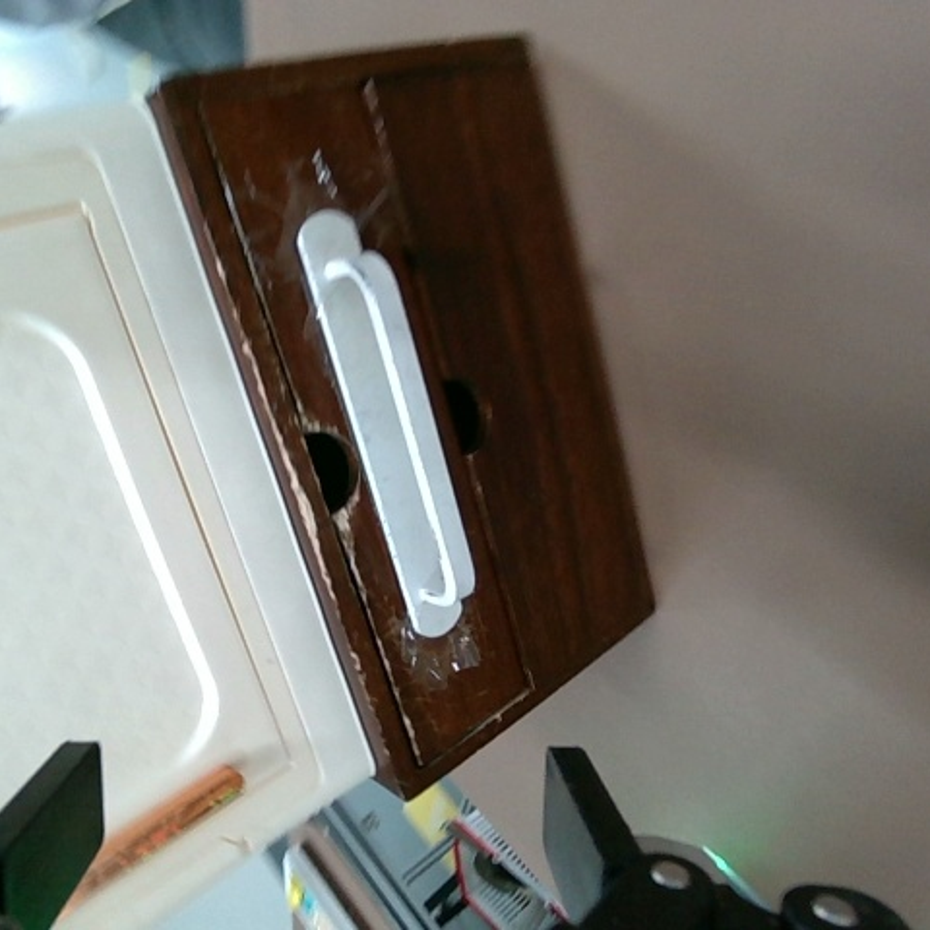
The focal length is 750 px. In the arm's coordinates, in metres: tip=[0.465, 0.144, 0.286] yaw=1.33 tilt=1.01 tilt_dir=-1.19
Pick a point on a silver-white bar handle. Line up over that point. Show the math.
Silver-white bar handle: pixel (382, 427)
Spot straight below the gripper: (912, 318)
Gap right in the image ~ -0.140 m
Gap up in the image ~ -0.058 m
Image right, in the arm's axes = (cos(yaw), sin(yaw)) = (cos(1.33), sin(1.33)) = (0.238, 0.971)
Image up, in the arm's axes = (-sin(yaw), cos(yaw)) = (-0.971, 0.238)
Move = gap right * image right + gap up * image up = -0.140 * (0.238, 0.971) + (-0.058) * (-0.971, 0.238) = (0.023, -0.150) m
Target = tip + move = (0.465, 0.144) + (0.023, -0.150) = (0.488, -0.006) m
Distance to move = sqrt(0.023**2 + (-0.150)**2) = 0.152 m
Lined up already (within 0.02 m)? 0.152 >= 0.02, so no
